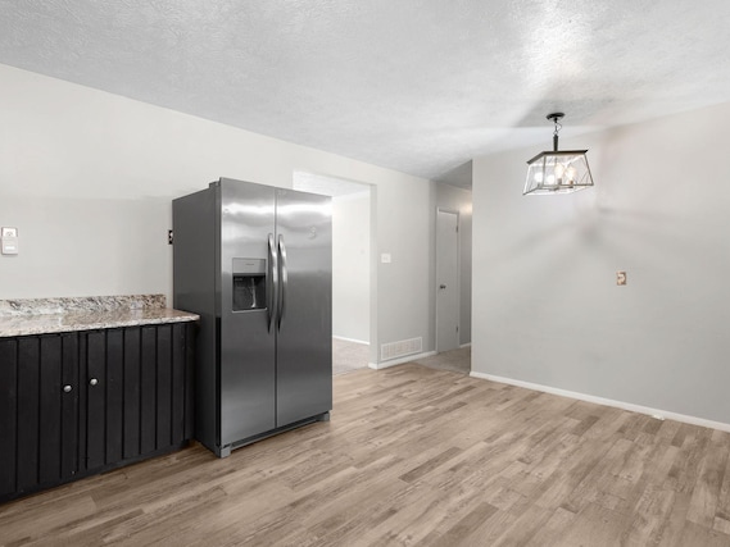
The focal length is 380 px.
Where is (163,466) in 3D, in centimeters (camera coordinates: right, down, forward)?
(-130, 125, 241)

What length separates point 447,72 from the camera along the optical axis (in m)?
2.52

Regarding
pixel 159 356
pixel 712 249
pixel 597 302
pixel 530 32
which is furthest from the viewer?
pixel 597 302

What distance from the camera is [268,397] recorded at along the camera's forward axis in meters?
2.78

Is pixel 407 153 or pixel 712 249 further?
pixel 407 153

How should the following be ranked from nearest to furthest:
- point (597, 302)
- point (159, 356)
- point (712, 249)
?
1. point (159, 356)
2. point (712, 249)
3. point (597, 302)

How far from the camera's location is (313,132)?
11.9 ft

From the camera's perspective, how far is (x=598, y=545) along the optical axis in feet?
5.84

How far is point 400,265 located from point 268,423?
2.93 m

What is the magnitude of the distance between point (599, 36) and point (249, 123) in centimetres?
264

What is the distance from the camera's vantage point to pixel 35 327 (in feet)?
6.64

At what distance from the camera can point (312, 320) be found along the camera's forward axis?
309 centimetres

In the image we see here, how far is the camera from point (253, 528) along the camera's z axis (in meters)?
1.84

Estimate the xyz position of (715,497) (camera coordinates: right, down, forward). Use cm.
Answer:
(196, 126, 216)

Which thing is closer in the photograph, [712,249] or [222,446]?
[222,446]

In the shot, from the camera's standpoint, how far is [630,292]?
11.5ft

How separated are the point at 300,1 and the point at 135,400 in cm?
248

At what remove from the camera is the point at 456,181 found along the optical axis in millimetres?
5724

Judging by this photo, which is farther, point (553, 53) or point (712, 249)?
point (712, 249)

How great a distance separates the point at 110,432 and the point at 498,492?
2.34 m

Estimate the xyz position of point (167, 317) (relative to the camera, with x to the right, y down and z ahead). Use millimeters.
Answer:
(-1339, 295, 2526)

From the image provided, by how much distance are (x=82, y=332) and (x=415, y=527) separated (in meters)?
2.13

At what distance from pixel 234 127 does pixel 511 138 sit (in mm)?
2710
